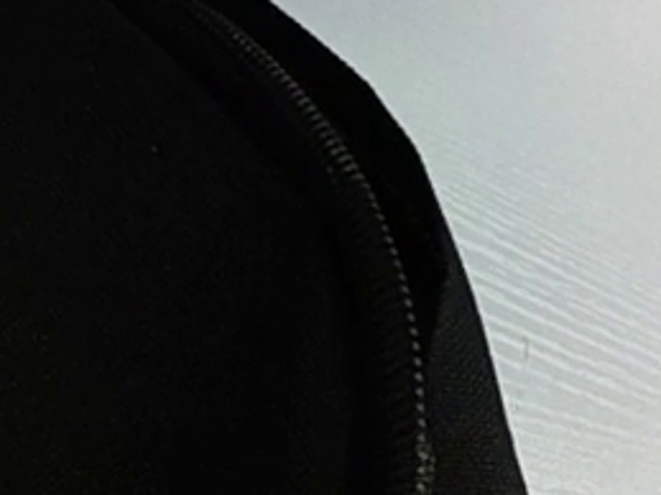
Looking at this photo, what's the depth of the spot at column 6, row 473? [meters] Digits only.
0.142
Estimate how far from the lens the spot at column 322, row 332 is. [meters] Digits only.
0.153
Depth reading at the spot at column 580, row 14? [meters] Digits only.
0.250
